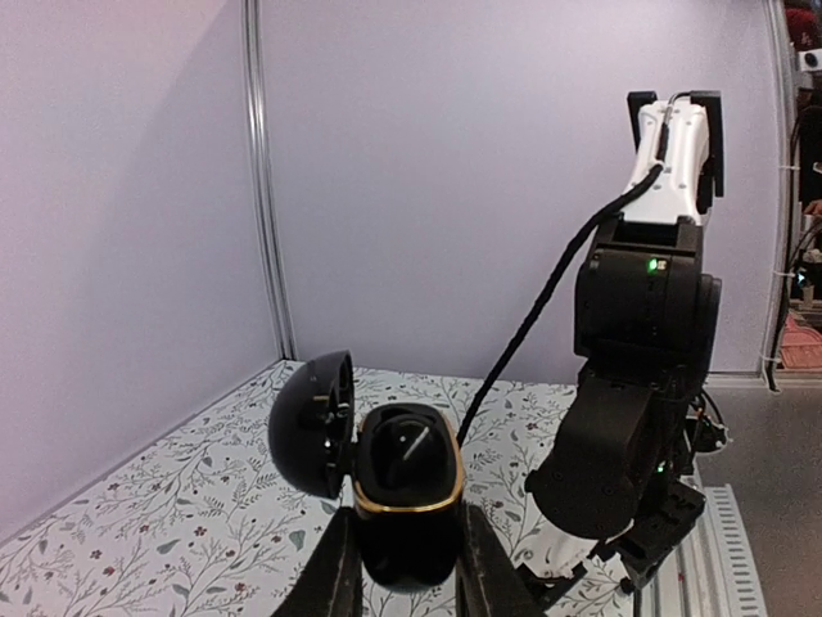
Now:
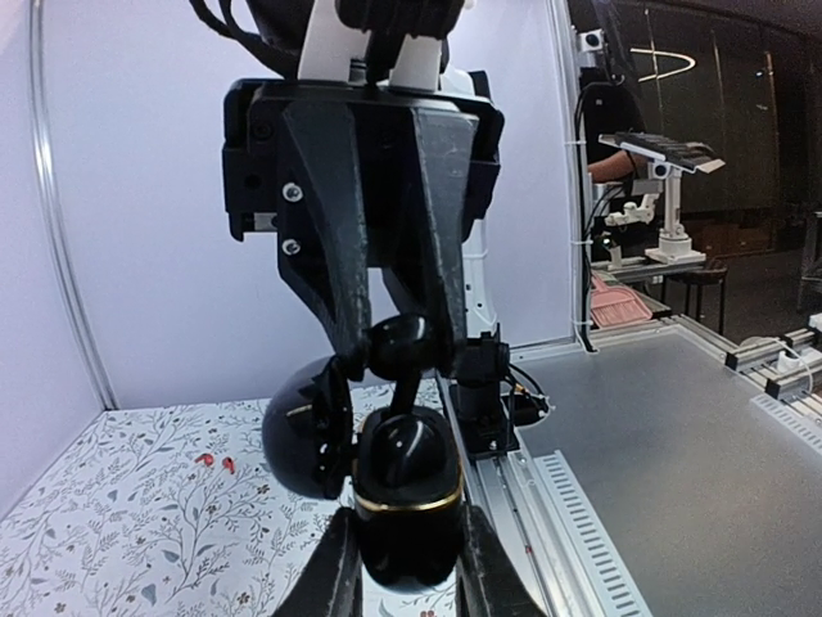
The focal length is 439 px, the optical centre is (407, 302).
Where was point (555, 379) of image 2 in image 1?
[735, 412]
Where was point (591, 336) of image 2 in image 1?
[776, 374]
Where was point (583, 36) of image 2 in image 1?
[802, 55]
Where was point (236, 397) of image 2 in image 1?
[420, 371]
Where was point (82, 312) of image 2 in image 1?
[278, 264]
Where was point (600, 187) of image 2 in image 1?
[808, 218]
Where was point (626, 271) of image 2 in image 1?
[814, 314]
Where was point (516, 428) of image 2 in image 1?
[695, 454]
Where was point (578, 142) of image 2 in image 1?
[792, 167]
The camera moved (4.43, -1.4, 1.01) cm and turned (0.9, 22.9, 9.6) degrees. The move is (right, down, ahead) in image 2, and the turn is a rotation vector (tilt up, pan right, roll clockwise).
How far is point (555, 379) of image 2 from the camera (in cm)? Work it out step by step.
Same point in image 1: (735, 412)
Lens distortion: too large to triangulate
Depth ≈ 69.9 cm
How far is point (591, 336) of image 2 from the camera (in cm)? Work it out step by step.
Same point in image 1: (776, 374)
Lens distortion: too large to triangulate
Depth ≈ 83.9 cm
